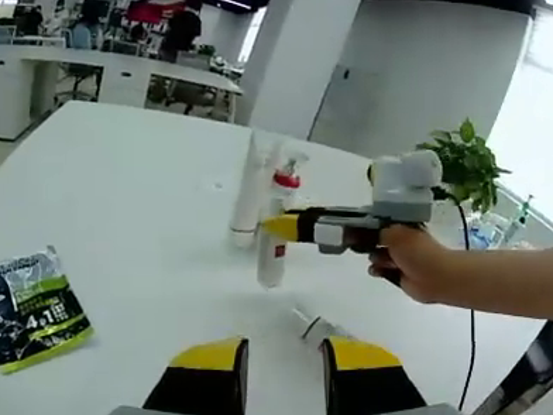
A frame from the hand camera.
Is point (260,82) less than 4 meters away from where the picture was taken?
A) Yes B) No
A)

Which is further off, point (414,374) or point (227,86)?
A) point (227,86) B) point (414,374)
A)

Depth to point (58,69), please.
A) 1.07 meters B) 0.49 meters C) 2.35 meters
C)

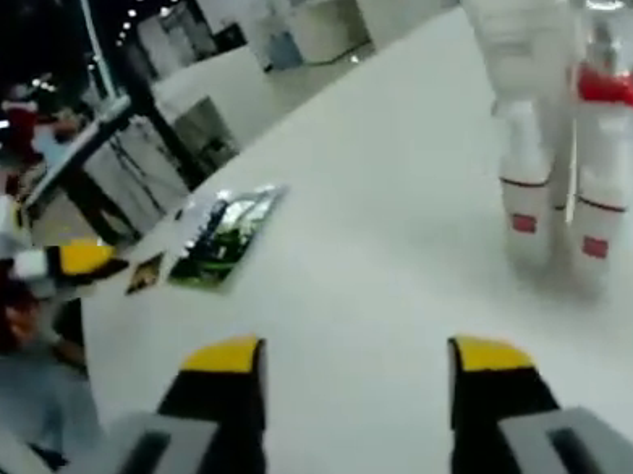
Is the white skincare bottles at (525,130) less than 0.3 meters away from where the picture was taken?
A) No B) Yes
B)

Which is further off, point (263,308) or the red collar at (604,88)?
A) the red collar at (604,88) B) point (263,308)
B)

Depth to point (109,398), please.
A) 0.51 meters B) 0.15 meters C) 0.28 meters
C)

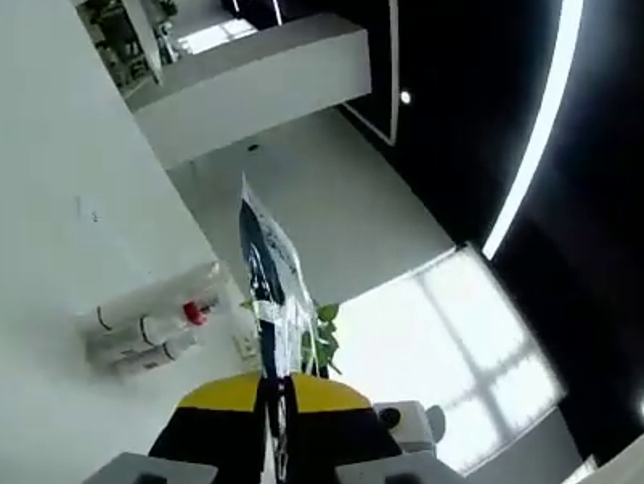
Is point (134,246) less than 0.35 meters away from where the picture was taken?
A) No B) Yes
A)

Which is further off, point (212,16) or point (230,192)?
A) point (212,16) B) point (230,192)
A)

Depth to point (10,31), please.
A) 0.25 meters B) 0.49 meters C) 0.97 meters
A)

